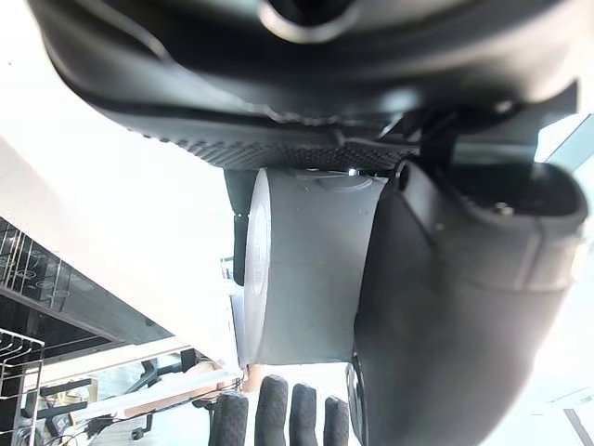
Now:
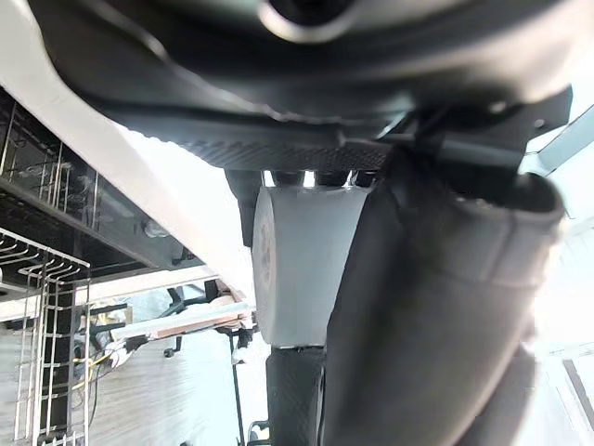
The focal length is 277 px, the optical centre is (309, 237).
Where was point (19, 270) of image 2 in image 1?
out of view
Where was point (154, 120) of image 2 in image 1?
on the gripper
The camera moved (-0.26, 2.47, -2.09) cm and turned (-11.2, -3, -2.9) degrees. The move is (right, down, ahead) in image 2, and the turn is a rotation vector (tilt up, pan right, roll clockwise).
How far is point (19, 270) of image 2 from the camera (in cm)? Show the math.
In image 1: out of view, so can't triangulate
Estimated depth ≈ 45.3 cm
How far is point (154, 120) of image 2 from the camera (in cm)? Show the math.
In image 1: it moves with the camera, so can't triangulate
Estimated depth ≈ 5.0 cm
